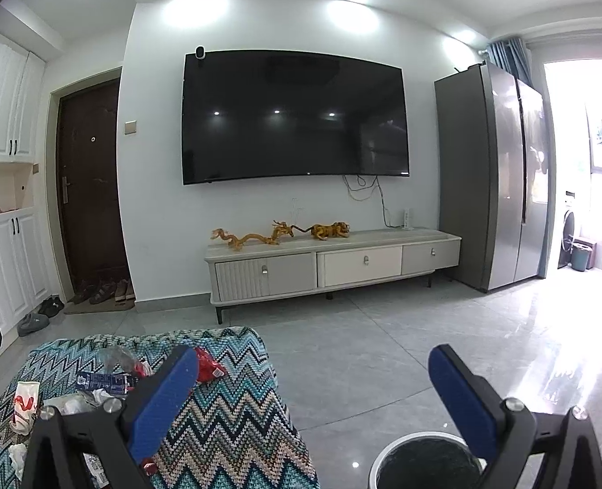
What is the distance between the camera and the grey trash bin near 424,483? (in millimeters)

Estimated at 422 mm.

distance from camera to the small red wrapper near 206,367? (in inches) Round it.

The camera is 15 in from the small red wrapper near 206,367.

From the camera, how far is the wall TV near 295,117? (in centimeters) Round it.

Approximately 161 cm.

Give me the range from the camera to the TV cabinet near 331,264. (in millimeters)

Looks like 1636 mm.

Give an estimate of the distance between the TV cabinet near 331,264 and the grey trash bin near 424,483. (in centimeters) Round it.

Just about 130 cm.

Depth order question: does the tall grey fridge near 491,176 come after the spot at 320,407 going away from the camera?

Yep

